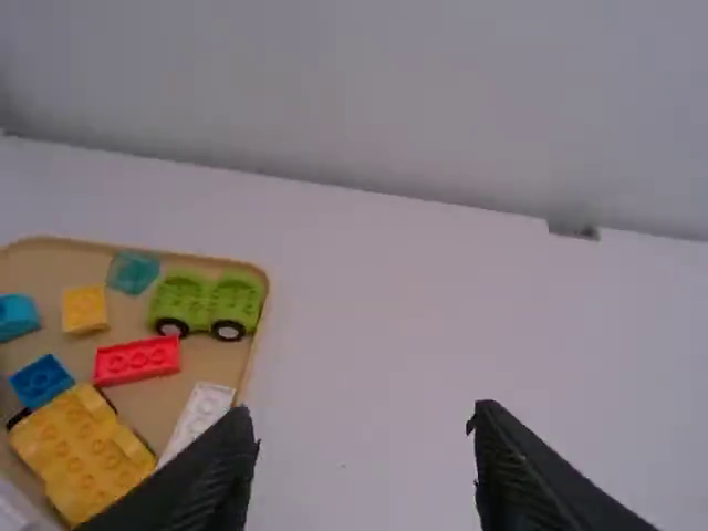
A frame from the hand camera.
Input: With depth held fixed, what translation aligns the gripper with the yellow block assembly? [cm] Just the number. Count left and up as positive.
Output: +19.3, -16.5
Input: To center the gripper on the red brick @ (x=136, y=360), go left or right?
Output: left
Input: How far does the hand need to go straight ahead to be even with the red brick @ (x=136, y=360)? [cm] Just the number.
Output: 21.5
Input: The white brick @ (x=199, y=418), relative to the gripper: left side or right side?
Output: left
Input: Is the small yellow brick @ (x=84, y=310) less than 20 cm from where the fingers end?
Output: nope
Input: how much further forward from fingertips to the yellow block assembly
[cm] Just the number.
Output: 13.6
Input: Looking at the image, is the blue brick @ (x=41, y=381) situated on the gripper's left or right?
Output: left
Input: How far to go forward till I'm level with the white brick @ (x=199, y=418)? [cm] Just the number.
Output: 17.2
